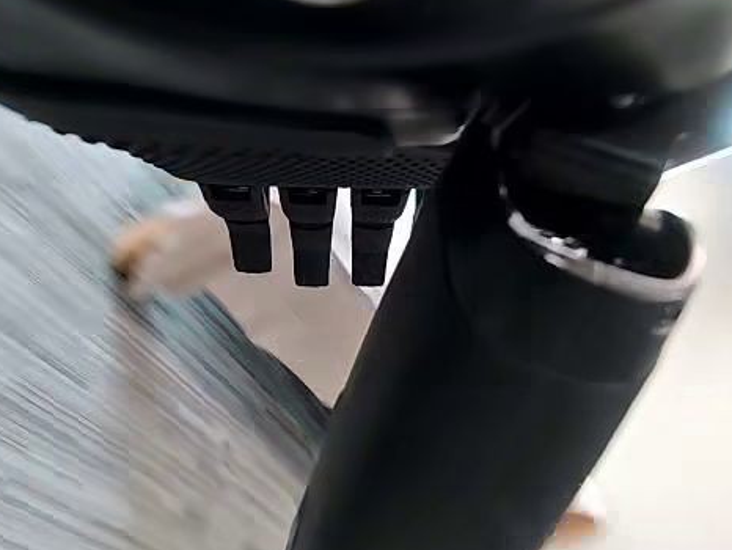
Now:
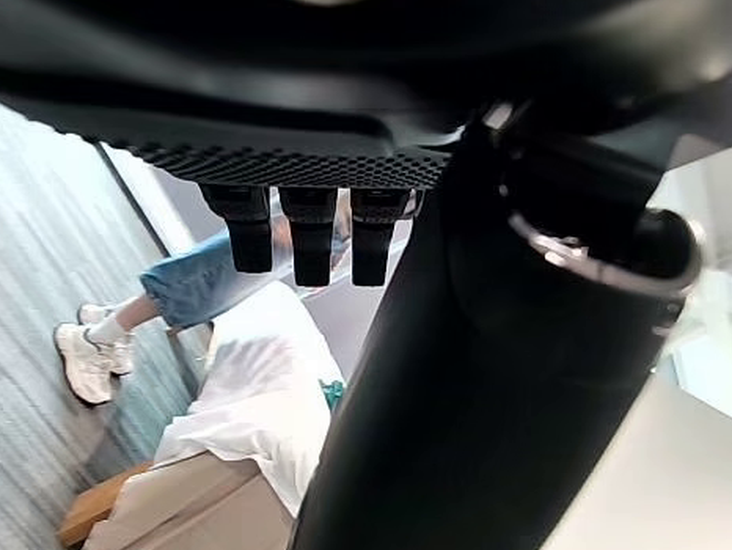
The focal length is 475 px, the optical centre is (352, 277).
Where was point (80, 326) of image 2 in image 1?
hidden
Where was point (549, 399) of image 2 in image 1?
on the gripper
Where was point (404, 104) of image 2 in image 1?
on the gripper
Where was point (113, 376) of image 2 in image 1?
hidden
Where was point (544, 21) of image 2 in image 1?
on the gripper
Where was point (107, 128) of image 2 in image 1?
on the gripper
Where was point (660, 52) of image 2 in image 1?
on the gripper
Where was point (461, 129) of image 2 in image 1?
on the gripper
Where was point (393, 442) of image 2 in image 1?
on the gripper
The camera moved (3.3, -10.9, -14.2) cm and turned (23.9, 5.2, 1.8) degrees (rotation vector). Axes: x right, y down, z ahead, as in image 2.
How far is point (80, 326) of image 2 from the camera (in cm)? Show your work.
In image 1: hidden, so can't triangulate
Depth ≈ 139.0 cm
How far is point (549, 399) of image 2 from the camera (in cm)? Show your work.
In image 1: it moves with the camera, so can't triangulate
Depth ≈ 7.3 cm
